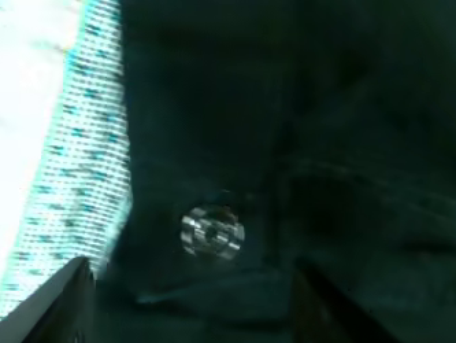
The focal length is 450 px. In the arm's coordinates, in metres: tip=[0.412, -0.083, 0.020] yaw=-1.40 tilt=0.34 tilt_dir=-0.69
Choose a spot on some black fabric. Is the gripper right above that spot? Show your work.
Black fabric: at (378, 17)
Spot straight below the gripper: (165, 221)
Error right in the picture ≈ 0.062 m
Error up in the picture ≈ 0.054 m
Picture right, in the arm's axes = (cos(yaw), sin(yaw)) = (cos(-1.40), sin(-1.40)) = (0.170, -0.985)
Picture up, in the arm's axes = (-sin(yaw), cos(yaw)) = (0.985, 0.170)
Move = error right × picture right + error up × picture up = 0.062 × (0.170, -0.985) + 0.054 × (0.985, 0.170) = (0.064, -0.052) m
Target = tip + move = (0.412, -0.083) + (0.064, -0.052) = (0.476, -0.135) m
Distance to move = √(0.064² + (-0.052)²) = 0.082 m
Lined up (within 0.02 m)? 0.082 ≥ 0.02, so no
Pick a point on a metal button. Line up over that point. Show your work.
Metal button: at (214, 235)
Spot straight below the gripper: (165, 221)
Error right in the picture ≈ 0.014 m
Error up in the picture ≈ -0.006 m
Picture right, in the arm's axes = (cos(yaw), sin(yaw)) = (cos(-1.40), sin(-1.40)) = (0.170, -0.985)
Picture up, in the arm's axes = (-sin(yaw), cos(yaw)) = (0.985, 0.170)
Move = error right × picture right + error up × picture up = 0.014 × (0.170, -0.985) + (-0.006) × (0.985, 0.170) = (-0.004, -0.015) m
Target = tip + move = (0.412, -0.083) + (-0.004, -0.015) = (0.408, -0.098) m
Distance to move = √((-0.004)² + (-0.015)²) = 0.016 m
Lined up to begin with (within 0.02 m)? 0.016 < 0.02, so yes
